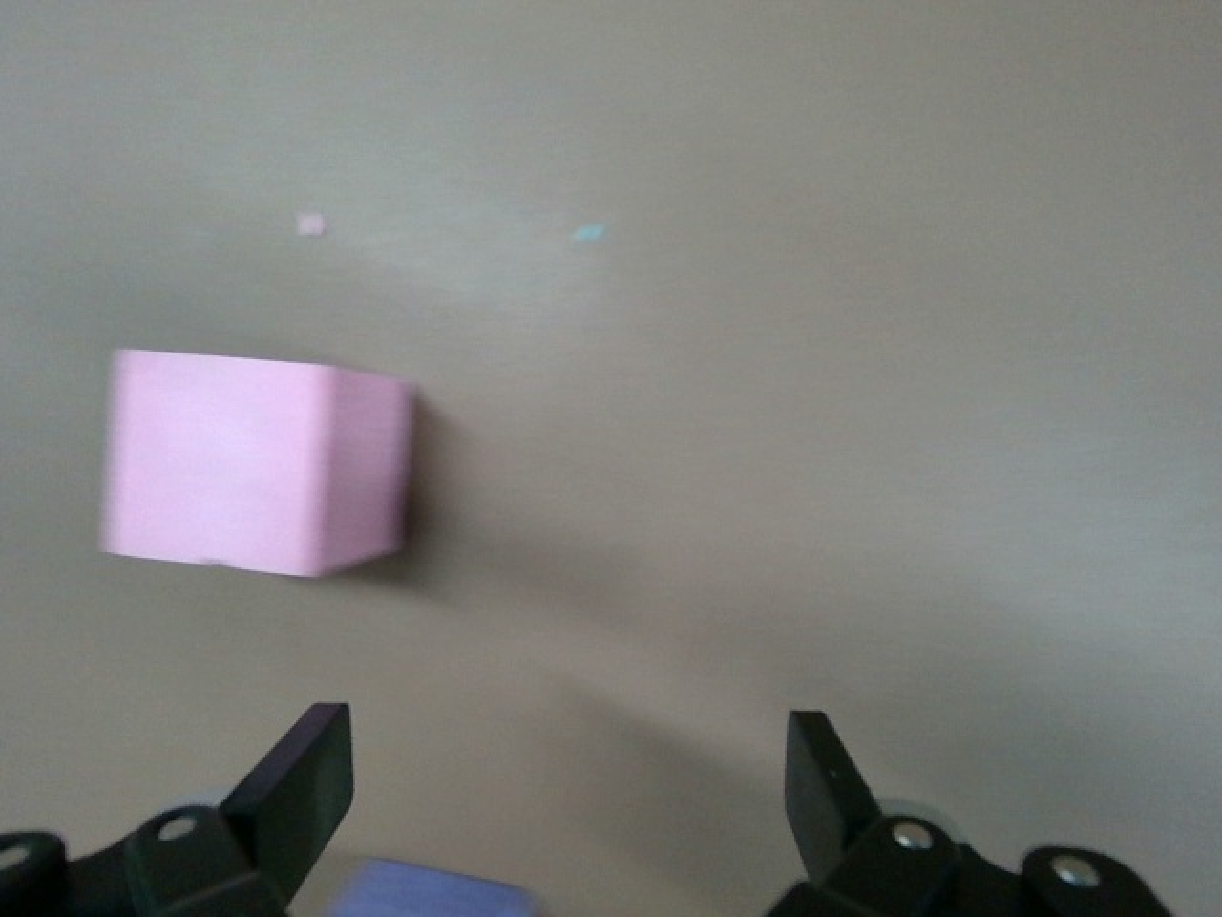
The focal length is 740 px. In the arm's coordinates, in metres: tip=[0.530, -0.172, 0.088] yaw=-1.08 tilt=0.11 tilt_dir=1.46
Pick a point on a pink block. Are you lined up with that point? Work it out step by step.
Pink block: at (264, 467)
Spot straight below the gripper: (613, 639)
Error right in the image: about -0.089 m
Error up in the image: about 0.062 m
Image right, in the arm's axes = (cos(yaw), sin(yaw)) = (cos(-1.08), sin(-1.08)) = (0.471, -0.882)
Image up, in the arm's axes = (-sin(yaw), cos(yaw)) = (0.882, 0.471)
Move = error right * image right + error up * image up = -0.089 * (0.471, -0.882) + 0.062 * (0.882, 0.471) = (0.013, 0.108) m
Goal = tip + move = (0.530, -0.172) + (0.013, 0.108) = (0.543, -0.064) m
Length of the move = sqrt(0.013^2 + 0.108^2) = 0.109 m
Lined up (within 0.02 m)? 0.109 >= 0.02, so no
